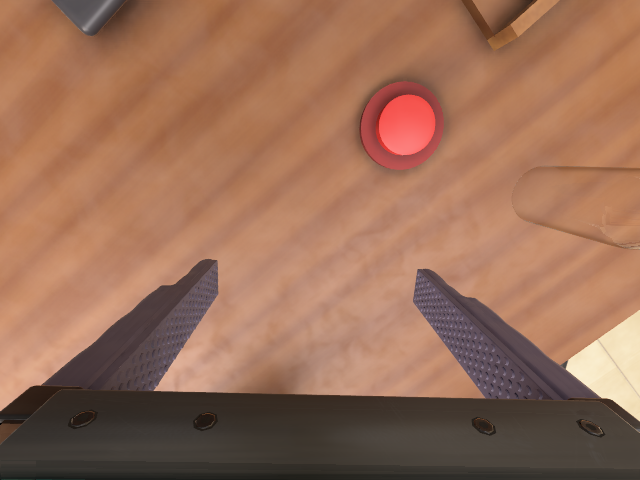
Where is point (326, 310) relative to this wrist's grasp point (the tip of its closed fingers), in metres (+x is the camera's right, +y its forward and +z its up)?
(0.009, 0.150, -0.053)

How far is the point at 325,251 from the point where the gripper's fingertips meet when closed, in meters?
0.134

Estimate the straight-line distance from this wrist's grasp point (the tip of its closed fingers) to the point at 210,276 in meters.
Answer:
0.067

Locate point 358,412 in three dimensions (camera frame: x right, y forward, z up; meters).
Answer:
(0.008, 0.069, -0.038)

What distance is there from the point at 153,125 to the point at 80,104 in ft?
0.221

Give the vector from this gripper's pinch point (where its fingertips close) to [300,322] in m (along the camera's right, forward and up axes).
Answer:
(-0.021, 0.152, -0.067)

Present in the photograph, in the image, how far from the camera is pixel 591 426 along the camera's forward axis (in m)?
0.069

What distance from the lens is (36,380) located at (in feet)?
1.195

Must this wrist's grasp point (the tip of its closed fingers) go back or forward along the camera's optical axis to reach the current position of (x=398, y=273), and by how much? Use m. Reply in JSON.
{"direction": "forward", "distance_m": 0.142}

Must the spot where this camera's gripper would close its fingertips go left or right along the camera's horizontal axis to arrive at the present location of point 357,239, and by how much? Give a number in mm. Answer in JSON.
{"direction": "right", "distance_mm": 41}

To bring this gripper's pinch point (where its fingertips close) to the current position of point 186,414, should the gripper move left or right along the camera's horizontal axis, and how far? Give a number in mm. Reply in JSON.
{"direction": "left", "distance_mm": 27}

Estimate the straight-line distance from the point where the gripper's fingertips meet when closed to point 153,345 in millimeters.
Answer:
110

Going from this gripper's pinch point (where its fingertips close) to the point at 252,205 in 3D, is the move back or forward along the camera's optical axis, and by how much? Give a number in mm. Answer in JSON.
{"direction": "forward", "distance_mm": 117}

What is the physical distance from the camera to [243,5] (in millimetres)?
280

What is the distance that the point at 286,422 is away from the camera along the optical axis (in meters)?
0.065

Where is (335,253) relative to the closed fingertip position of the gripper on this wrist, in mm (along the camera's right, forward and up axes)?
(18, 134, 13)

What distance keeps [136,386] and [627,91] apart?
462 millimetres

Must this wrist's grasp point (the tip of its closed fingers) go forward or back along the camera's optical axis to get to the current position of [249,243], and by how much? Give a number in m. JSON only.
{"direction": "forward", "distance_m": 0.127}

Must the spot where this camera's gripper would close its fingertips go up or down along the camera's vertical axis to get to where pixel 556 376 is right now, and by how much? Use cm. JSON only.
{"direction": "down", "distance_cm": 1.7}

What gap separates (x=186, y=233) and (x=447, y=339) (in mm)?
271
